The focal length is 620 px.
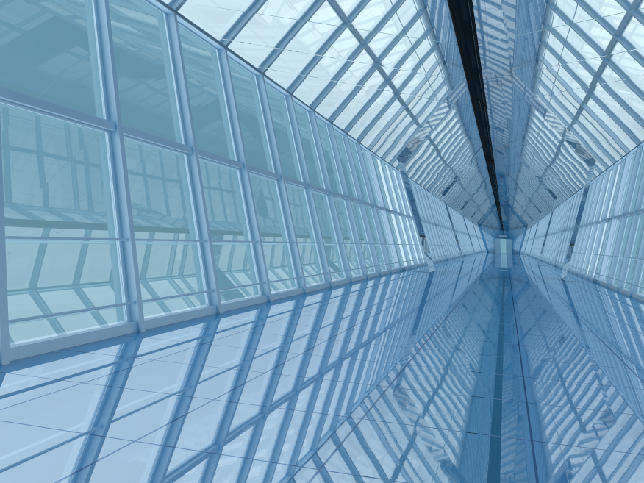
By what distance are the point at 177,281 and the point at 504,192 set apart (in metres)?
17.8

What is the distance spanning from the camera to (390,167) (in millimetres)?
25252

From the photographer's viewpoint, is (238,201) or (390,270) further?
(238,201)

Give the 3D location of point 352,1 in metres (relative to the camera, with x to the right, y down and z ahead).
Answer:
(0.36, -2.76, 6.94)

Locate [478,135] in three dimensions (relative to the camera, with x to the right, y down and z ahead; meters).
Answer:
(3.75, -2.43, 14.78)

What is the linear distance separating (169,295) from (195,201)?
2781 cm

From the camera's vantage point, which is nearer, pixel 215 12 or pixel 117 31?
pixel 215 12

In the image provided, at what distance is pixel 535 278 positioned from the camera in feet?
78.0

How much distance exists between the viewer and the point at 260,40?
10.2 metres

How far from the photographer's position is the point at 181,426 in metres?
4.04

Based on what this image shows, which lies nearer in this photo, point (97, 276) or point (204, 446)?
point (204, 446)

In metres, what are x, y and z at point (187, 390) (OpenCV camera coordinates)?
(-0.94, 0.98, 4.90)

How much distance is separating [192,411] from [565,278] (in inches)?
843

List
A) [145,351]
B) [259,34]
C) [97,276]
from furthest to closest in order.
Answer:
1. [97,276]
2. [259,34]
3. [145,351]

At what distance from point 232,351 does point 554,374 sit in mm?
2933

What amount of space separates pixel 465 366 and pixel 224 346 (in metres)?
2.31

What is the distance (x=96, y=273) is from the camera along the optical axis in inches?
1609

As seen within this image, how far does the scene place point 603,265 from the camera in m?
22.7

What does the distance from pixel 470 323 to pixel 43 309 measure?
39517 mm

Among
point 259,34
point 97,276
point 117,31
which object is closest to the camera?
point 259,34

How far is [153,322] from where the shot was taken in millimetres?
7660

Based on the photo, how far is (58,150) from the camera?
44.1 meters

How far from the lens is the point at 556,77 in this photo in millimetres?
9981
